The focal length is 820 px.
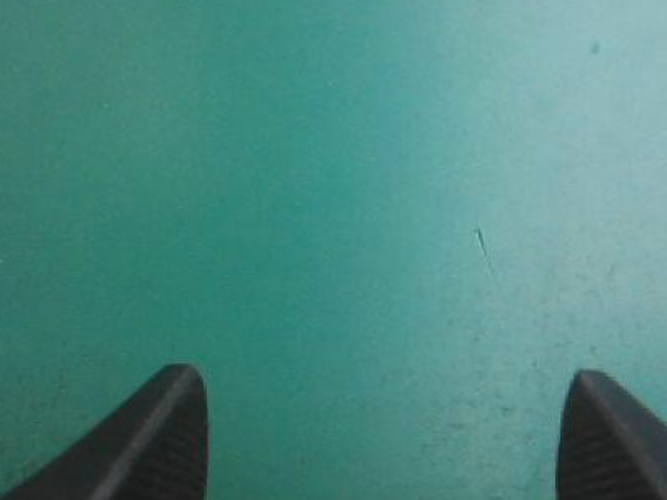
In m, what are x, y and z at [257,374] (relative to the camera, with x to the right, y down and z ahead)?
(-0.032, 0.053, 0.355)

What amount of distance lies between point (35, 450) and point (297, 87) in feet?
0.670

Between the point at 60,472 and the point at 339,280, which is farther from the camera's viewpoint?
the point at 339,280

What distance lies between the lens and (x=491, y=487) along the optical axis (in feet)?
1.019

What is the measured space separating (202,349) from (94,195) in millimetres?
98

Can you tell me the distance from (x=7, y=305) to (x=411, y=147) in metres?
0.214

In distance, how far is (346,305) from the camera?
1.131ft

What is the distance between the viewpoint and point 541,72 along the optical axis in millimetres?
329

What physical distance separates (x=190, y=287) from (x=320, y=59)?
0.119 m

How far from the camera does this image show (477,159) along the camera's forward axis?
33.3cm

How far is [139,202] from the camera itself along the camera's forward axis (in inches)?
15.50

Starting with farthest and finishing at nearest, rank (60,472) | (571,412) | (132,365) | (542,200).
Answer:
(132,365)
(542,200)
(571,412)
(60,472)

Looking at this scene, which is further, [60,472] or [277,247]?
[277,247]

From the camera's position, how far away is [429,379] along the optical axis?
12.85 inches

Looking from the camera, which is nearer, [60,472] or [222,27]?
[60,472]

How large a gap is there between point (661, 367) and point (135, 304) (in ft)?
0.746

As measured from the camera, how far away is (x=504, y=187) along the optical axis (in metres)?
0.327

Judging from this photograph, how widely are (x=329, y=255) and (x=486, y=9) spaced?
0.124 m

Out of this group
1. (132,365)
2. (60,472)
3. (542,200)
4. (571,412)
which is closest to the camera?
(60,472)

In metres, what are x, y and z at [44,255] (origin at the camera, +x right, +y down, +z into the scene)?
(-0.140, 0.002, 0.409)

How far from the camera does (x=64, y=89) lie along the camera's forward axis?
42.4cm

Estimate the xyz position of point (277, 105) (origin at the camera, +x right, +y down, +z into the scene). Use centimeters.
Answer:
(-2.5, -6.6, 37.4)

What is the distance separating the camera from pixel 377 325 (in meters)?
0.338
